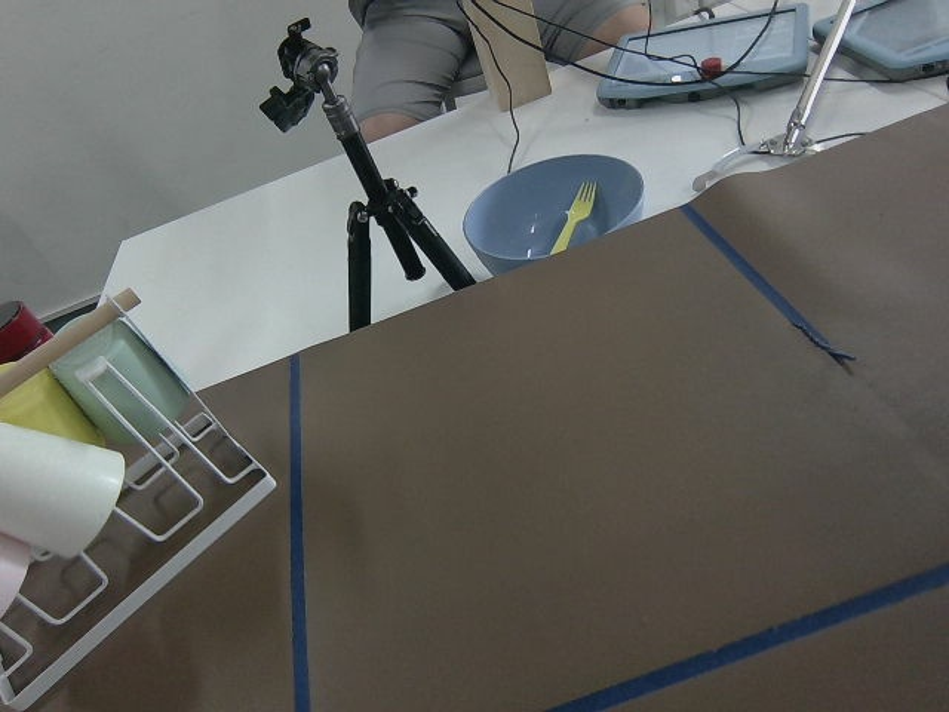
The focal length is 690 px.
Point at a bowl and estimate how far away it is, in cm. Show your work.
Pixel: (512, 223)
Edge pixels: (465, 237), (640, 174)
Span in pixels = √((640 − 465)² + (237 − 174)²) = 186 px
Actual span ≈ 19.4 cm
Distance = focal length × actual span / span in pixels = 690 × 19.4 / 186 = 72.0 cm
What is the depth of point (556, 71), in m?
1.211
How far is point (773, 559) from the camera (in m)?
0.387
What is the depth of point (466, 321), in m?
0.617
